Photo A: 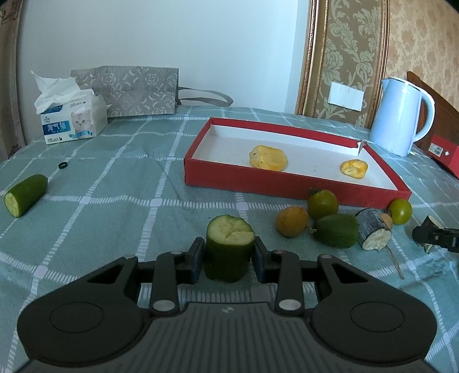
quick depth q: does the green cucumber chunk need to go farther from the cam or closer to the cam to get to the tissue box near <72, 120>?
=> farther
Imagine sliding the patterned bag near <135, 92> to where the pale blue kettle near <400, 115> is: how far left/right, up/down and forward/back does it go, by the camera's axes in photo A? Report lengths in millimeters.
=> right by 740, then down by 11, then forward by 12
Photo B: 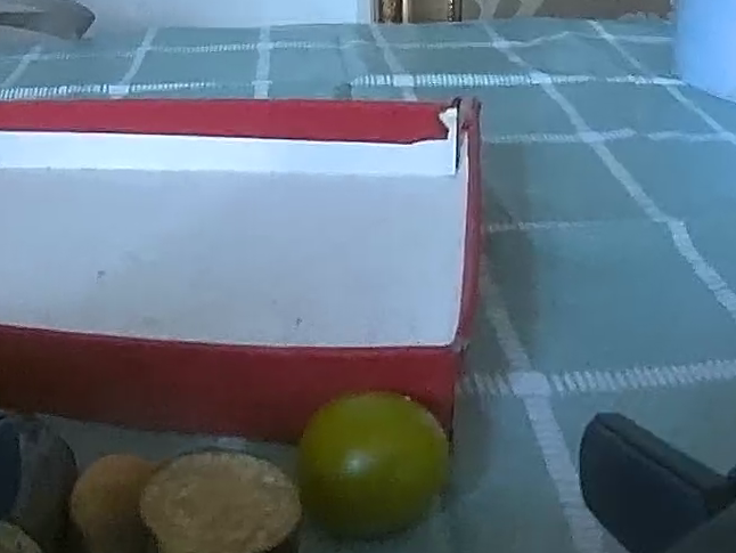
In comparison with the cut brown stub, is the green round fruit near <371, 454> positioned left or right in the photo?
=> right
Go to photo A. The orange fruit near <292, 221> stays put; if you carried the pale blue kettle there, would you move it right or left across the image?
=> left
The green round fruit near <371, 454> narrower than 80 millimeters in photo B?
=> yes
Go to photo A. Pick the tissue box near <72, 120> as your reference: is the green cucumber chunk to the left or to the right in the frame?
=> right
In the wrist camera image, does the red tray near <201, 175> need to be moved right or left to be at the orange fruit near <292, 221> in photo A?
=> right
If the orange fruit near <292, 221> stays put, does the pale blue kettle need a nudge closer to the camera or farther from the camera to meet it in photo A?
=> closer
